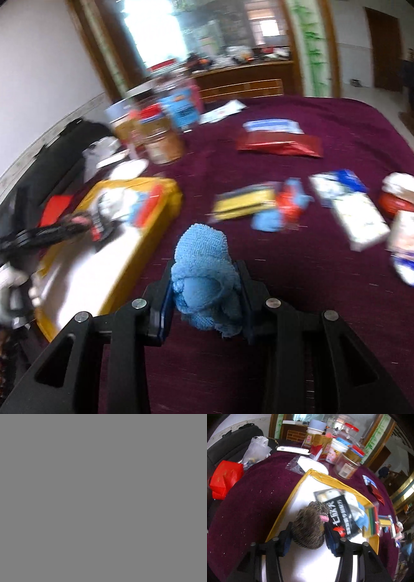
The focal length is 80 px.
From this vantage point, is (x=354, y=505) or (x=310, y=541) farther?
(x=354, y=505)

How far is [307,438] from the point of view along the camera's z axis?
9.72 inches

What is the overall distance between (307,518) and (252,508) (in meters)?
0.117

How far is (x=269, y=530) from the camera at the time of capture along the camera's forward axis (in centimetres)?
12.4

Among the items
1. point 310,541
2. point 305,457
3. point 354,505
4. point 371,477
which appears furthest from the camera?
point 371,477

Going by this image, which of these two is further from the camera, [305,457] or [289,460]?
[305,457]

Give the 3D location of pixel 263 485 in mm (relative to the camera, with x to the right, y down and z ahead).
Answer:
(-108, -42, 164)

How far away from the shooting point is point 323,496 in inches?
6.00

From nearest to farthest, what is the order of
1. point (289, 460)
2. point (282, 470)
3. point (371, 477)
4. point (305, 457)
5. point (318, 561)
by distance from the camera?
point (318, 561) → point (282, 470) → point (289, 460) → point (305, 457) → point (371, 477)

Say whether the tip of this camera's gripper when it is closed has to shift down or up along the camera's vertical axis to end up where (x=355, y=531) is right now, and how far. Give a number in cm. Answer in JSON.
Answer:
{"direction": "down", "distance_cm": 1.9}

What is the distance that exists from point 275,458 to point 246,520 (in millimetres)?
210

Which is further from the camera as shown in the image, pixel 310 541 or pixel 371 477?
pixel 371 477

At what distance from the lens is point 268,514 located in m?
0.139

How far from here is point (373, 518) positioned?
158 millimetres

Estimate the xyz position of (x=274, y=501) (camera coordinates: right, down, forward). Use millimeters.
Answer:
(-73, -4, 156)

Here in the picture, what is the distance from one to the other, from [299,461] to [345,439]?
0.267 meters

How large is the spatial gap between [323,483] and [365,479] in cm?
34.3

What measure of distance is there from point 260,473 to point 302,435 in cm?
109.4

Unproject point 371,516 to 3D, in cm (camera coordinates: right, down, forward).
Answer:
(16.9, 3.7, 16.5)

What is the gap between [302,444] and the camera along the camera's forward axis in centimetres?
28.1

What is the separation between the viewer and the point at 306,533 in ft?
0.302

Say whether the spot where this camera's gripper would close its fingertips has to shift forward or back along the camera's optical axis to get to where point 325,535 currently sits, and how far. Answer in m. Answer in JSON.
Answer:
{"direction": "back", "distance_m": 0.028}

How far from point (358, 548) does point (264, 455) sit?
33.79 inches

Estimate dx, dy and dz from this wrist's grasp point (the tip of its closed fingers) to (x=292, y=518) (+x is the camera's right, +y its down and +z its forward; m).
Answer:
(-0.031, -0.005, 0.015)

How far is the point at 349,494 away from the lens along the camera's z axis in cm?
15.1

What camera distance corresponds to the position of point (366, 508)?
0.191 meters

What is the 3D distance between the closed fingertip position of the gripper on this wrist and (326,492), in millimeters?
68
